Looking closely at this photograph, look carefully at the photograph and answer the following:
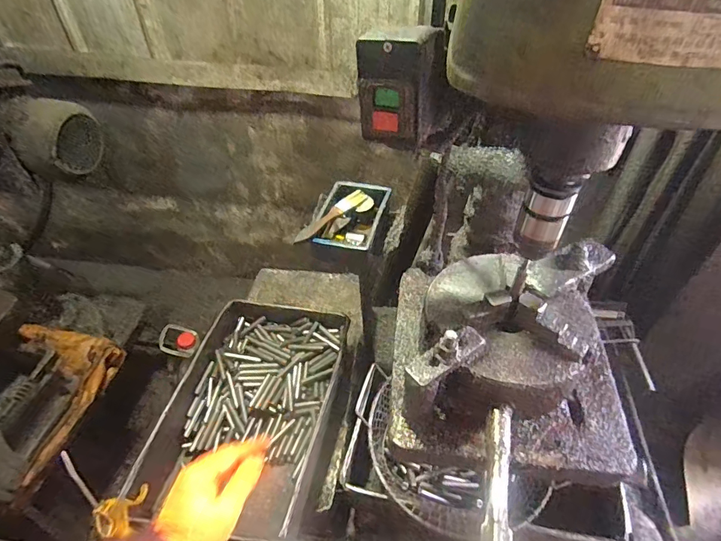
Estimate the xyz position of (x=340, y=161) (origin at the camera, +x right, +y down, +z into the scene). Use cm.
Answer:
(-6.6, -36.3, 145.9)

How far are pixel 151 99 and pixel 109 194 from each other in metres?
0.57

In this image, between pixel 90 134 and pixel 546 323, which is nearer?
pixel 546 323

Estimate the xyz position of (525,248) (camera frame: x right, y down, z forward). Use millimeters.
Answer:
(161, -21, 423)

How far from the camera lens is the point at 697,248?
1123 millimetres

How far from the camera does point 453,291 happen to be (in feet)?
1.78

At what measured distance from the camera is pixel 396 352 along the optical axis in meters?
0.57

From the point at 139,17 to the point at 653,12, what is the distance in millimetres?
1383

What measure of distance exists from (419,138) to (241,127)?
121.5 centimetres

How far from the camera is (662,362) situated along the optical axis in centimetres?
122.8

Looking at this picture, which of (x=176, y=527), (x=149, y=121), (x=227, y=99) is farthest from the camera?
(x=149, y=121)

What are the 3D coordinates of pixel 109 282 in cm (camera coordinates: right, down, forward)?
(-118.2, 5.6, 209.7)

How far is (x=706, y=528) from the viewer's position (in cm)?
131.0

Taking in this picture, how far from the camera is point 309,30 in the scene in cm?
115.8

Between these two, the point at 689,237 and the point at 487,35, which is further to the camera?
the point at 689,237

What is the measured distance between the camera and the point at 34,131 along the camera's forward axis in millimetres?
1083

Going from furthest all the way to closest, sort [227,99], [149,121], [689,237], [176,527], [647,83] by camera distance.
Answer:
[149,121] → [227,99] → [689,237] → [176,527] → [647,83]

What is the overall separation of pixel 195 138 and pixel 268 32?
1.741 feet

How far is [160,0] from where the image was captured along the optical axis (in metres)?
1.18

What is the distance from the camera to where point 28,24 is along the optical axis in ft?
4.43

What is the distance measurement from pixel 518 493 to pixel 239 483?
46.9 cm

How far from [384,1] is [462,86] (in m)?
0.98

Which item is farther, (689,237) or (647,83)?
(689,237)
